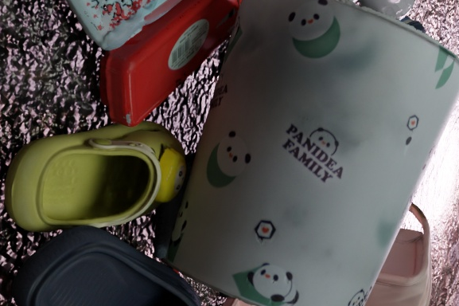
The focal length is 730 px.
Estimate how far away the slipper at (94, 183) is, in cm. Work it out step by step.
Edge pixels: (4, 196), (185, 161)
True span parallel to the image plane ≈ 15.1 cm
Span in pixels = √((185 − 4)² + (196 − 161)²) = 184 px
Depth = focal length × true span / span in pixels = 730 × 15.1 / 184 = 59.9 cm
